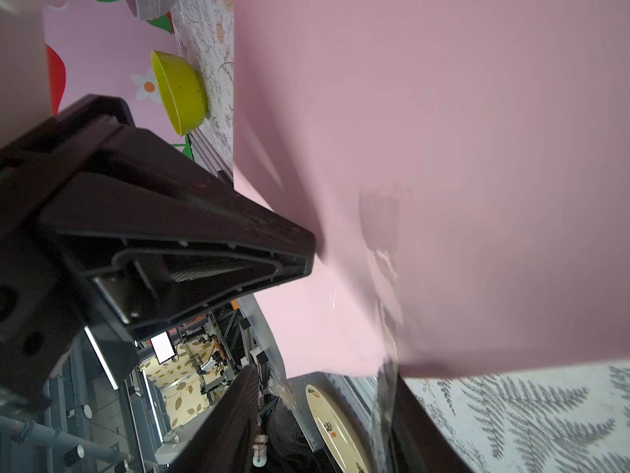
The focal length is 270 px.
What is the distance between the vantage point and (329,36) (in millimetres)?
55

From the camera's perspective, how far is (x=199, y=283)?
0.369 feet

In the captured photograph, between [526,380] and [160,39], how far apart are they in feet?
2.182

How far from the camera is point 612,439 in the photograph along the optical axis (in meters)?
0.113

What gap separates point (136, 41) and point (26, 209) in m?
0.568

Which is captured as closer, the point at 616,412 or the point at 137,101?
the point at 616,412

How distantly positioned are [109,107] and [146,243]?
0.241 ft

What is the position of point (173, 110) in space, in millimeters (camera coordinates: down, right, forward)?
(-201, -241, 449)

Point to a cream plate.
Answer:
(333,422)

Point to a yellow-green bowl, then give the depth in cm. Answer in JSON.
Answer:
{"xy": [182, 94], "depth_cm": 38.1}

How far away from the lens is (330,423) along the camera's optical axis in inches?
16.86

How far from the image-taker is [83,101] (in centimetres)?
10.8

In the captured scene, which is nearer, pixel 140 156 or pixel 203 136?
pixel 140 156

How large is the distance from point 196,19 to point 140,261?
0.377 m

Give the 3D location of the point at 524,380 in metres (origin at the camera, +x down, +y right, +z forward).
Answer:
(0.069, 0.108, 0.136)

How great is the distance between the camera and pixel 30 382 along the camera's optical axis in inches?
3.21

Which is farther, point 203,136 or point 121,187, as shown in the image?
point 203,136

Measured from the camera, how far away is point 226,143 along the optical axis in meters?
0.413

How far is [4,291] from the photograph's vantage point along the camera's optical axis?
6.5 centimetres
